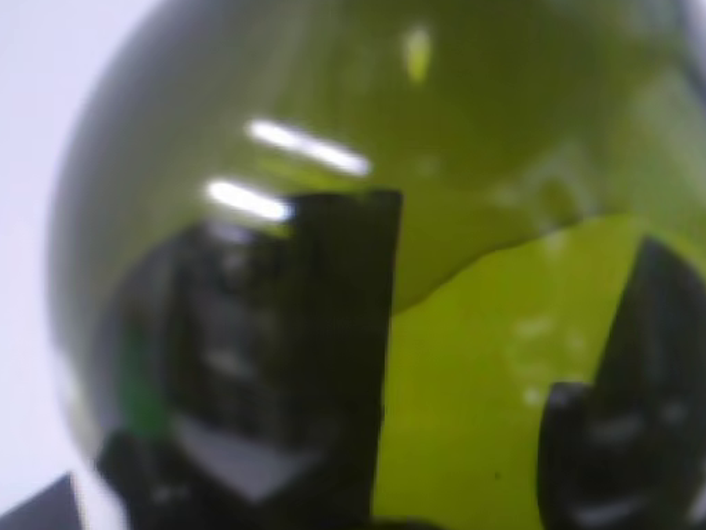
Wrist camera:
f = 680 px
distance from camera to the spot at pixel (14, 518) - 7.7 cm
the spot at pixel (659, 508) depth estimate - 8.0 cm
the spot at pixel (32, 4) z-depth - 32.4 cm
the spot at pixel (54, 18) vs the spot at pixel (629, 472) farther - the spot at pixel (54, 18)
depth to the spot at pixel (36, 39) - 32.5 cm
